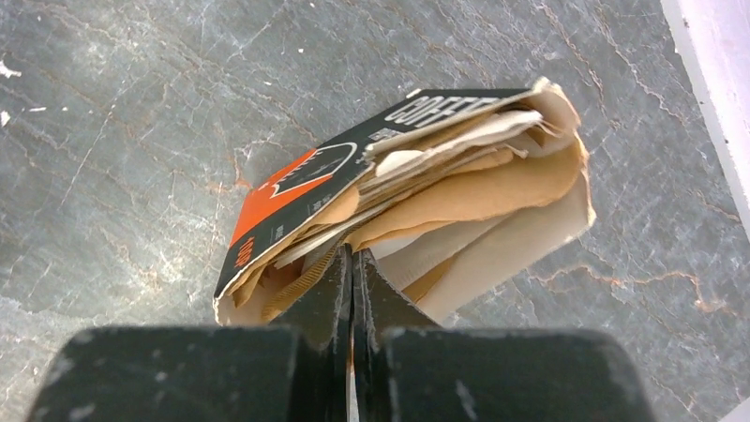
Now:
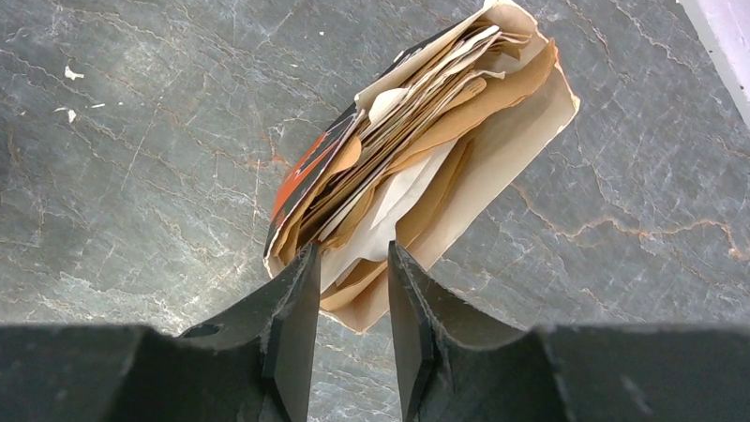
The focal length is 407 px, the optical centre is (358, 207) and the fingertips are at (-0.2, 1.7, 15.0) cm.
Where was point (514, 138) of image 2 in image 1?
[516, 223]
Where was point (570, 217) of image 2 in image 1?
[546, 261]
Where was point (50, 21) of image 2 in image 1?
out of view
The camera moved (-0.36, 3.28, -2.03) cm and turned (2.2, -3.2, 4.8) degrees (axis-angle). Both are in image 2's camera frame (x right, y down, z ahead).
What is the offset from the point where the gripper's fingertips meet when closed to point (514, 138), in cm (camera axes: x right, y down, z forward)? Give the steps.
Match in image 1: (516, 223)
Lens distortion: small
With the camera's turn undone = (516, 223) rotated by (-2.2, 3.2, -4.8) degrees = (545, 225)
Disparity in y = 225 - 138 = 87 px
Pixels from centre = 225 - 207 = 18 px
Depth = (focal length * move down - pixels from centre * move ahead) / disparity = (407 * 3.28 - 18 * (-2.03)) / 87 = (1334.96 - (-36.54)) / 87 = 1371.5 / 87 = 15.8 cm
Right of the camera = (x - centre x) * depth / focal length = (514 - 358) * 15.8 / 407 = 6.1 cm
Down from the camera = (y - centre y) * depth / focal length = (138 - 207) * 15.8 / 407 = -2.7 cm
From the fingertips = (right, down, depth) - fingertips = (6.1, -2.7, 15.8) - (-0.2, 1.7, 15.0) = (6.3, -4.4, 0.8) cm
Would closing now pinch that exact spot? no
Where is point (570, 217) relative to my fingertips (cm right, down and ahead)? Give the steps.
Match in image 1: (546, 261)
Lens distortion: small
With the camera's turn undone = (546, 261) rotated by (-2.2, 3.2, -4.8) degrees = (580, 261)
Disparity in y = 261 - 217 = 44 px
Pixels from centre = 261 - 207 = 54 px
Depth = (focal length * move down - pixels from centre * move ahead) / disparity = (407 * 3.28 - 54 * (-2.03)) / 44 = (1334.96 - (-109.62)) / 44 = 1444.58 / 44 = 32.8 cm
Right of the camera ≈ 17.3 cm
Down from the camera ≈ 0.8 cm
From the fingertips = (right, down, depth) - fingertips = (17.3, 0.8, 32.8) - (-0.2, 1.7, 15.0) = (17.5, -0.9, 17.8) cm
Would closing now pinch that exact spot? no
